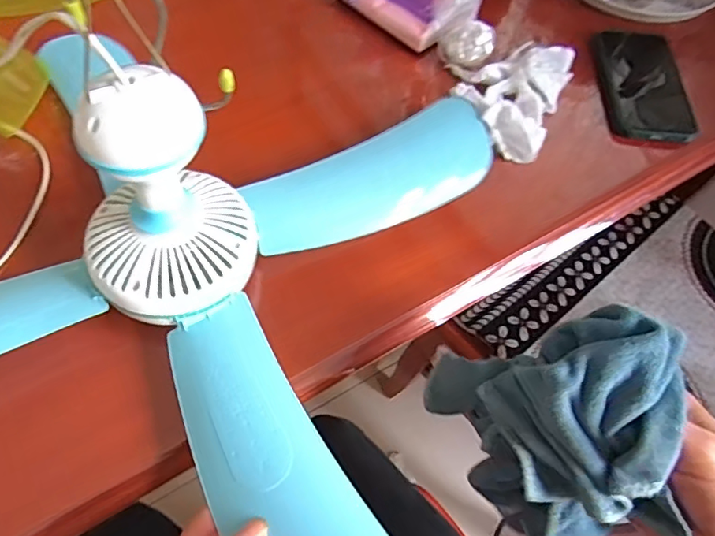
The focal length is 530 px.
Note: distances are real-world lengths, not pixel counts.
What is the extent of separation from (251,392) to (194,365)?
4.2cm

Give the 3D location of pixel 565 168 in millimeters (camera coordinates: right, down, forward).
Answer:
(183, -89, 502)

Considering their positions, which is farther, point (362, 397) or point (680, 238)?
point (362, 397)

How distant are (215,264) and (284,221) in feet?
0.46

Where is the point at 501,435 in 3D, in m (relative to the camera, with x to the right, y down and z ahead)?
(0.077, 0.092, 0.305)

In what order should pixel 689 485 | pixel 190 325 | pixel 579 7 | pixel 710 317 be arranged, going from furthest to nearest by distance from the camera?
pixel 710 317
pixel 579 7
pixel 190 325
pixel 689 485

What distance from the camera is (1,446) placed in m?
0.33

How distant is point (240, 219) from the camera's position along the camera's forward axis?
0.36 meters

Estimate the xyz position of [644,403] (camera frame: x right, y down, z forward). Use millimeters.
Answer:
(134, 64, 272)

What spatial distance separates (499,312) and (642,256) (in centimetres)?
24.2

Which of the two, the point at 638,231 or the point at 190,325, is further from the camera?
the point at 638,231

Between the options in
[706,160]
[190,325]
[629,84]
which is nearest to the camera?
[190,325]

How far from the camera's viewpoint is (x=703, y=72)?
0.82 m

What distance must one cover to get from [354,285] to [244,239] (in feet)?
0.49

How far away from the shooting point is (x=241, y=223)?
358 millimetres

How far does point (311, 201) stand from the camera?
0.48 m

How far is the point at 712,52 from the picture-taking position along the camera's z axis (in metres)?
0.79

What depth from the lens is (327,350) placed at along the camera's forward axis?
18.60 inches

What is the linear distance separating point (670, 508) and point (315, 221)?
1.008ft

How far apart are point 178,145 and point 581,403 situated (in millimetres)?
243

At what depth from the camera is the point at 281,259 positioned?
17.85 inches

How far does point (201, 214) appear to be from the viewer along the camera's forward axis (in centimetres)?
34.2

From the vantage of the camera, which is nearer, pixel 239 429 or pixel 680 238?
pixel 239 429
